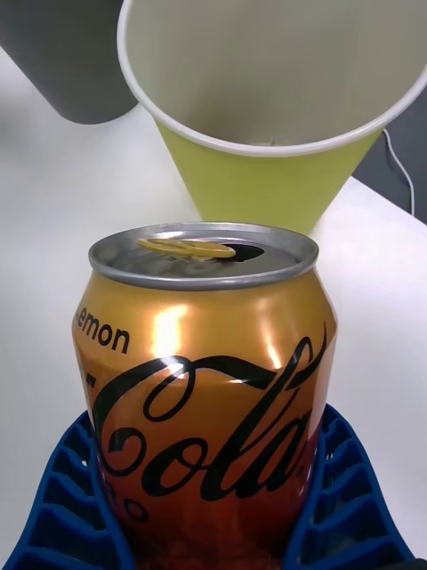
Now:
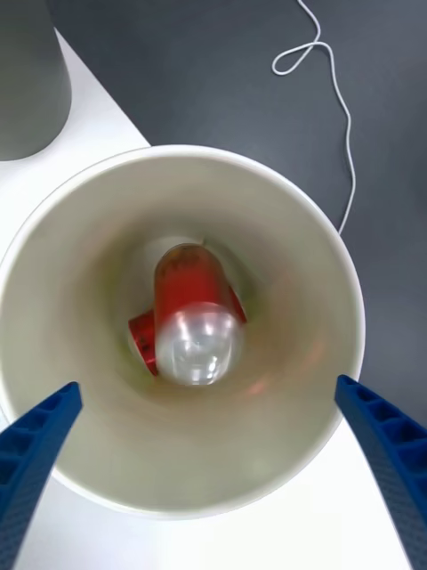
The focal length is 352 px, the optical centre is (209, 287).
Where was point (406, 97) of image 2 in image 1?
out of view
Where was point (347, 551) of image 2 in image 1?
out of view
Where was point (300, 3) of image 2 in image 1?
out of view
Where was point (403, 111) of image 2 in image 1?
out of view
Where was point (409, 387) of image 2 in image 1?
out of view
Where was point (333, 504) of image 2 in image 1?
out of view
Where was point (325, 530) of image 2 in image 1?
out of view
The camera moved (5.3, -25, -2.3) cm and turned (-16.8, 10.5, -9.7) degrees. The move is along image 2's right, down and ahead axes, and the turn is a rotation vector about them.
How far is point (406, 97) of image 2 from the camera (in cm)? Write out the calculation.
In image 1: out of view, so can't triangulate
Estimated depth ≈ 55.3 cm
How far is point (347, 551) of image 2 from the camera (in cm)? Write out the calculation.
In image 1: out of view, so can't triangulate
Estimated depth ≈ 45.7 cm
